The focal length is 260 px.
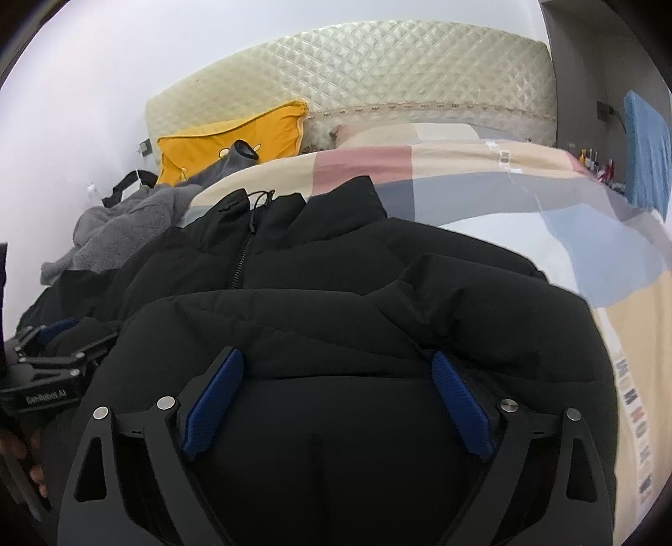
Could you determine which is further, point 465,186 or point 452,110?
point 452,110

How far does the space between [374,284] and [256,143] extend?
70.4cm

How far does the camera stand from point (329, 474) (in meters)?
0.07

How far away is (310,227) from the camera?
0.683 ft

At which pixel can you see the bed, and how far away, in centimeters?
[462,189], 33.5 centimeters

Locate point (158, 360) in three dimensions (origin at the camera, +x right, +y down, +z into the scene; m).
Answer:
(-0.087, 0.040, 0.103)

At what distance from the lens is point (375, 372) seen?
10.6cm

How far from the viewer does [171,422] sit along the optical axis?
0.06 m

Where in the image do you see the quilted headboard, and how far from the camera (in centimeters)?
(399,72), 62.2 centimeters

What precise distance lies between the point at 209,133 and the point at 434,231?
895 millimetres

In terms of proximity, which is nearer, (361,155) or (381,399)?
(381,399)

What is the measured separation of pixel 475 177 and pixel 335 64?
25.95 inches

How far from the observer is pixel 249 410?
90 mm

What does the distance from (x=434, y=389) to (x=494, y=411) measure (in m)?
0.04

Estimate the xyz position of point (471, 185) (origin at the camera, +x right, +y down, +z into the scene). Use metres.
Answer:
(0.217, -0.149, 0.343)

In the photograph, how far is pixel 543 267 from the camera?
19.5 centimetres

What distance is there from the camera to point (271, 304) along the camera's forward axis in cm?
12.3

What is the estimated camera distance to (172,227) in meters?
0.26

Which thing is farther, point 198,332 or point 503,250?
point 503,250
